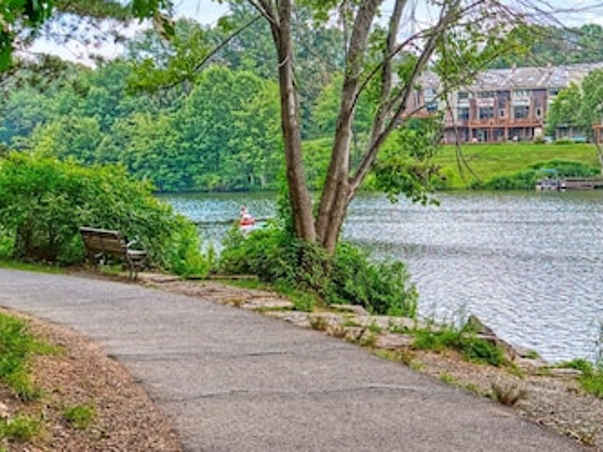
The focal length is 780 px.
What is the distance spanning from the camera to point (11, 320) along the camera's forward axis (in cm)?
688

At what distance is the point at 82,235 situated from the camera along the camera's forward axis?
13331 mm

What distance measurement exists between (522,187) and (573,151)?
25.6 feet

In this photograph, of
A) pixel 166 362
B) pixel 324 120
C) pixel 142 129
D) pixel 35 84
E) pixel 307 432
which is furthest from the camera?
pixel 142 129

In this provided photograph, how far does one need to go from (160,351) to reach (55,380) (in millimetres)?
1482

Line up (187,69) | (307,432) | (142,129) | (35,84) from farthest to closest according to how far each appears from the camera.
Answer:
1. (142,129)
2. (187,69)
3. (35,84)
4. (307,432)

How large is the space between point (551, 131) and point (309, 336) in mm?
45314

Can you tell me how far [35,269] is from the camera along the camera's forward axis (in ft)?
43.7

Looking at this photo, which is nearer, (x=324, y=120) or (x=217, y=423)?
(x=217, y=423)

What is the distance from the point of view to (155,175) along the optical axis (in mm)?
50504

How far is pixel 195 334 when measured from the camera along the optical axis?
300 inches

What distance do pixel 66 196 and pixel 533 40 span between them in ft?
27.6

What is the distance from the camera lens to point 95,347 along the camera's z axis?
691cm

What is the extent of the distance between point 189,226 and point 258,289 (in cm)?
420

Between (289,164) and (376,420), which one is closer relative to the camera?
(376,420)

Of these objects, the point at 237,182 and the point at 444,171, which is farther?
the point at 237,182

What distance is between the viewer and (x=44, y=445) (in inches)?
162

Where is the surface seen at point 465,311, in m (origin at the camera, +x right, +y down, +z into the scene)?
(2.88, 1.49, 13.52)

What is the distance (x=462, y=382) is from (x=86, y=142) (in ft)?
153

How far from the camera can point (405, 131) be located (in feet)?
42.3

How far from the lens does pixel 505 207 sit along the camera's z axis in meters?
33.3

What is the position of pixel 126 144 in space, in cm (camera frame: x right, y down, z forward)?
(-1127, -530, 5056)

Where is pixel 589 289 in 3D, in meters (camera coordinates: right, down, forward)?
(5.70, 1.26, 15.16)
